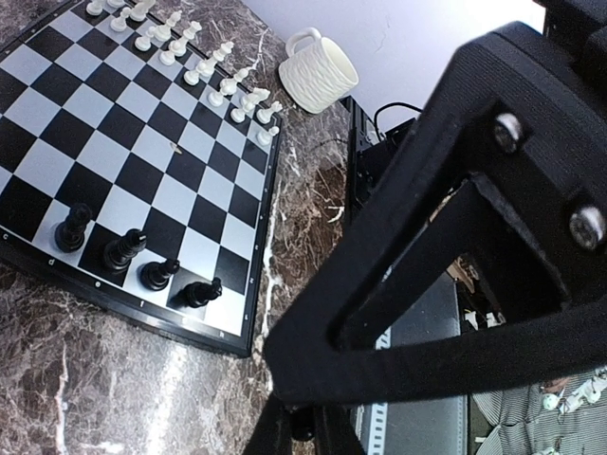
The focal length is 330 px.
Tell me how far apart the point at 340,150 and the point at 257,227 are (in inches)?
11.15

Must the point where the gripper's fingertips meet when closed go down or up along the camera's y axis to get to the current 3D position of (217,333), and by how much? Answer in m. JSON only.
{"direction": "down", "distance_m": 0.020}

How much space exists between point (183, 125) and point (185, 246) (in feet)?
0.36

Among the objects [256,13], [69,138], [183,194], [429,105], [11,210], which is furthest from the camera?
[256,13]

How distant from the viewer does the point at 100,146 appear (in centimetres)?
19.4

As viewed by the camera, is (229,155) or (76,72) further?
(229,155)

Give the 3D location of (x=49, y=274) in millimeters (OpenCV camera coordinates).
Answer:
(-138, 26, 146)

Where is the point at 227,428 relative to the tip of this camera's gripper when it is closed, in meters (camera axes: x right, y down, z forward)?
(-0.054, 0.096, 0.117)

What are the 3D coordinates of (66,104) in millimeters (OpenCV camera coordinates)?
(-162, -88, 179)

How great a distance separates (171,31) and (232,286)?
0.27m

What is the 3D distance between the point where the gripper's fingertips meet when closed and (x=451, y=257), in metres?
0.07

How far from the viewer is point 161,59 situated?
259 millimetres

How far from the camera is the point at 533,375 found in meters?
0.04

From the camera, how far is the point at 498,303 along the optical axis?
87 millimetres

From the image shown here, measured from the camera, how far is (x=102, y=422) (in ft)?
0.49

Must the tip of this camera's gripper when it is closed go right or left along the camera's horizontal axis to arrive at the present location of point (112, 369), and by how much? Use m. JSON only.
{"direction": "left", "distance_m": 0.116}

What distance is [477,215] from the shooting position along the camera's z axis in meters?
0.10

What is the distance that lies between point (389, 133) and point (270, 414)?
499 millimetres

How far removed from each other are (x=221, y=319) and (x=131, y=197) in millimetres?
107

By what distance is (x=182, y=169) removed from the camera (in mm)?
246

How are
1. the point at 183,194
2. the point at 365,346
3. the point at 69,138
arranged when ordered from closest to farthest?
the point at 365,346 < the point at 69,138 < the point at 183,194

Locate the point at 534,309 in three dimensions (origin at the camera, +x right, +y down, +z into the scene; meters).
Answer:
(0.075, 0.025, 0.081)

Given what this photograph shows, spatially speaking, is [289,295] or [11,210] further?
[289,295]

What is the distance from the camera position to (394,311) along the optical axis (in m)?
0.10

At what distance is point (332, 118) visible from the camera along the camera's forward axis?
0.55 m

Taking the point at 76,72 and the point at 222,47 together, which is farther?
the point at 222,47

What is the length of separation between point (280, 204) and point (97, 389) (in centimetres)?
25.3
